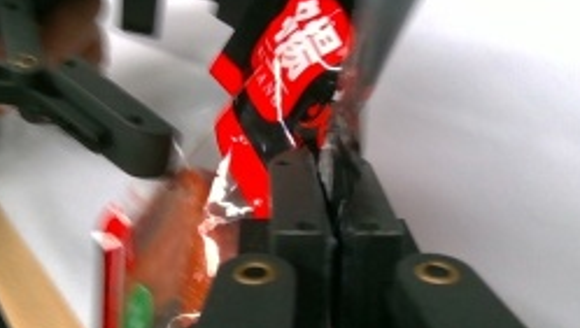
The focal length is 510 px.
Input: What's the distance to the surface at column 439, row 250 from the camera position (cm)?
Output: It's about 14.9 cm away.
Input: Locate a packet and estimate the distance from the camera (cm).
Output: column 294, row 61, 11.9 cm
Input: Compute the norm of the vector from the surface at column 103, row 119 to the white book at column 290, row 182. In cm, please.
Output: This photo doesn't show any white book.
